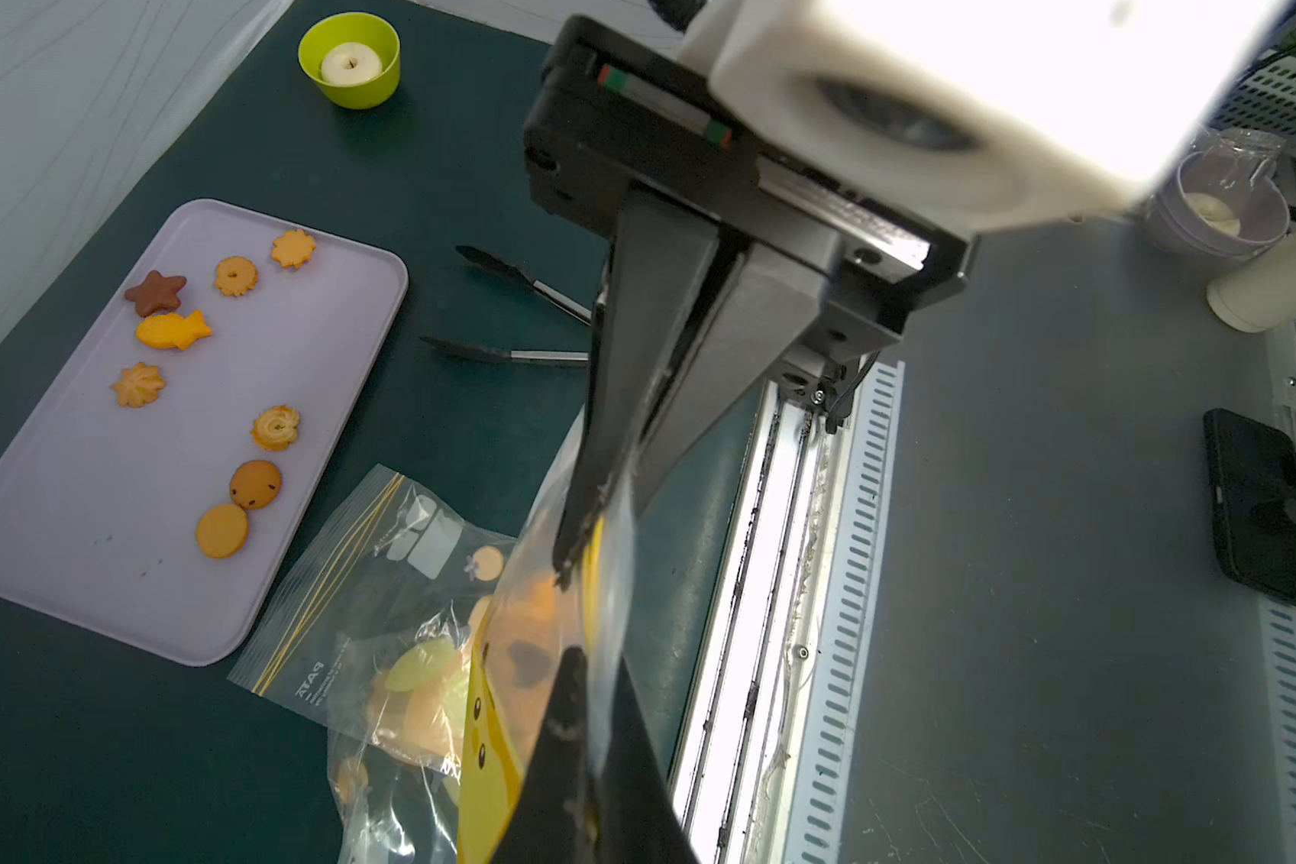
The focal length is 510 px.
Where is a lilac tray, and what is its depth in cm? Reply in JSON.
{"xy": [70, 537], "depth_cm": 44.0}
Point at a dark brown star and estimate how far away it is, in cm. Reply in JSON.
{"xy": [156, 292], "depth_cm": 50.7}
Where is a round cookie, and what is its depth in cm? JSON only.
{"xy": [258, 477], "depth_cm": 45.9}
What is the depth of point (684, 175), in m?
0.11
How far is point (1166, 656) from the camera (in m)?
0.44
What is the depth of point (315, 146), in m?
0.60
